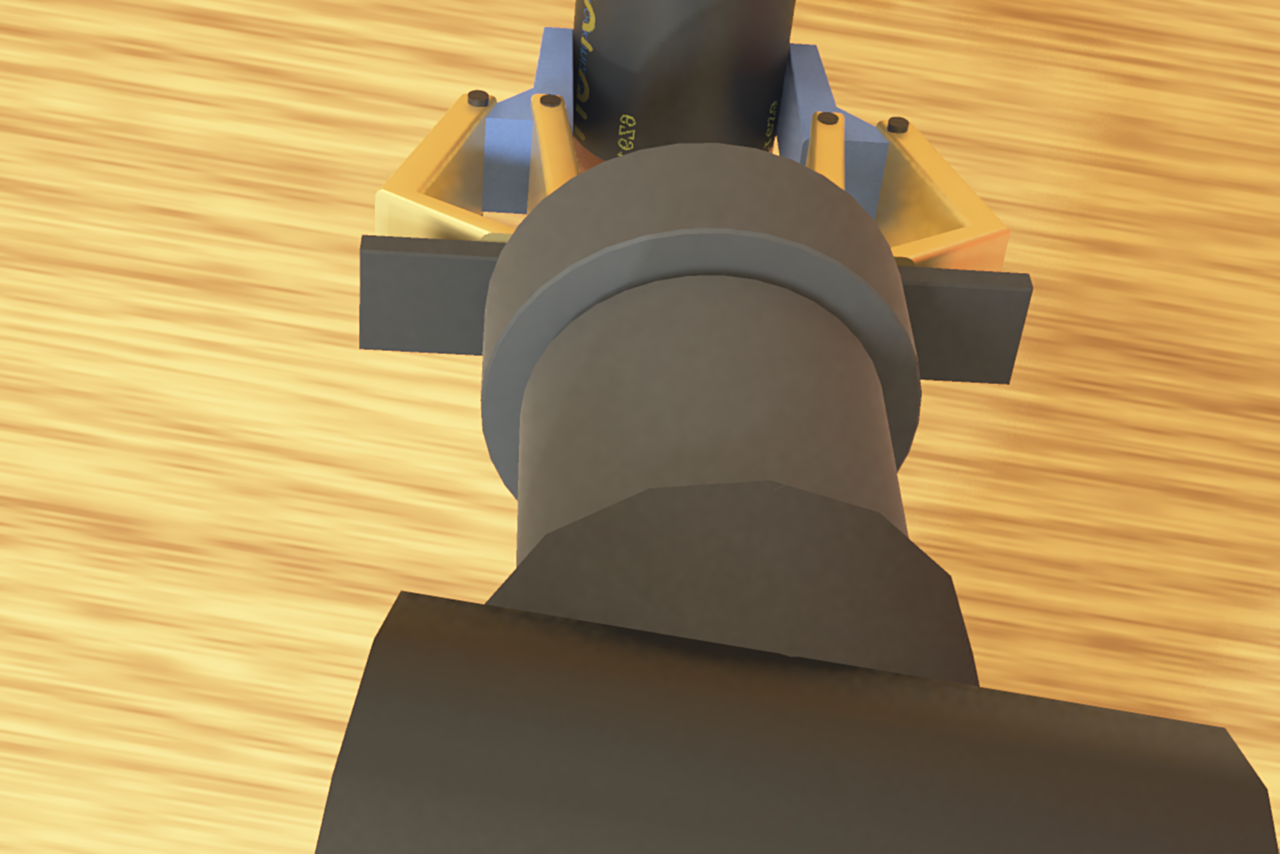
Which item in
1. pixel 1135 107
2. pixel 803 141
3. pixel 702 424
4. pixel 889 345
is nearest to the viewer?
pixel 702 424

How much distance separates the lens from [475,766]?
253 millimetres

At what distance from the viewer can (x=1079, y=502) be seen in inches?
25.84

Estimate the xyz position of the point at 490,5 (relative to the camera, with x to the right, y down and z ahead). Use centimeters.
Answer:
(-4.6, -13.0, 66.3)

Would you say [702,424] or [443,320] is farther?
[443,320]

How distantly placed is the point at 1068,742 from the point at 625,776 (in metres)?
0.06

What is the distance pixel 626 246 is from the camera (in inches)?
14.56

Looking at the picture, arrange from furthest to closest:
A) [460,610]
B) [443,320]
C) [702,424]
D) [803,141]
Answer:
[803,141], [443,320], [702,424], [460,610]

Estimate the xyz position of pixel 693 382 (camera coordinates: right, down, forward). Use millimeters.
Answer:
(9, -7, 347)

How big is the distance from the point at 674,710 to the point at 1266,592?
1.422 ft

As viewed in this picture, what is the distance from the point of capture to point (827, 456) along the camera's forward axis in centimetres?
34.0

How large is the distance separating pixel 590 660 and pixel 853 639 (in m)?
0.04

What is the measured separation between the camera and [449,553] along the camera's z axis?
2.152ft

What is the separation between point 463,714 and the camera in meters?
0.26

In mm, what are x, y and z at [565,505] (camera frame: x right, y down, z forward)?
(-12, 12, 340)

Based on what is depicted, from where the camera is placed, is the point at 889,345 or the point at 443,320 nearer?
the point at 889,345

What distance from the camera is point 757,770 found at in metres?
0.26

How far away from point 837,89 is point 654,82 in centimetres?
21.1

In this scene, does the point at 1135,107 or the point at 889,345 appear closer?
the point at 889,345

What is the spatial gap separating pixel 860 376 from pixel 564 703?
124mm

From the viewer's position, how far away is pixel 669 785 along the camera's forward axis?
254mm

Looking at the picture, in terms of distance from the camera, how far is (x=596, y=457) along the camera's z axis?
0.34 meters

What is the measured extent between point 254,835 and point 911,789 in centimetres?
42.9
